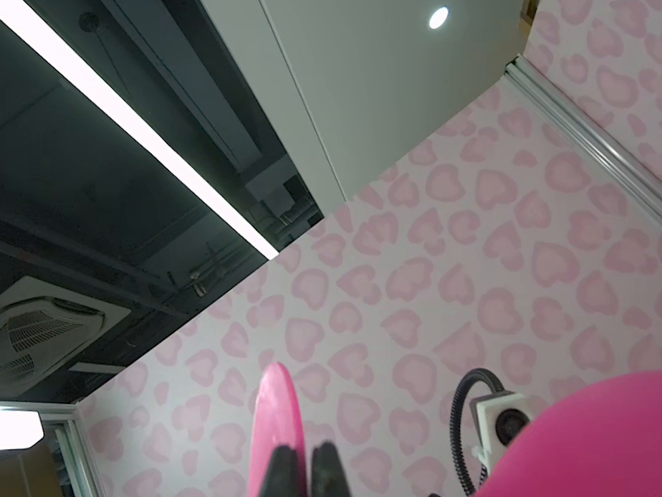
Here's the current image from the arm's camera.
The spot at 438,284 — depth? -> The camera sees the spot at 438,284 at a depth of 85 centimetres.
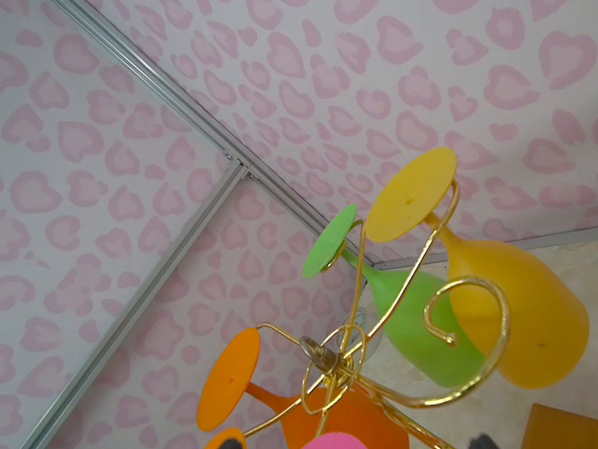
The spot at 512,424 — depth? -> The camera sees the spot at 512,424 at a depth of 44 centimetres.
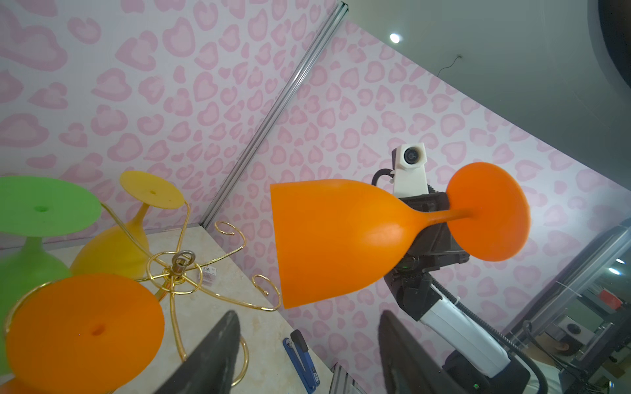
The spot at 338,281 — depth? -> The camera sees the spot at 338,281 at a depth of 14 centimetres.
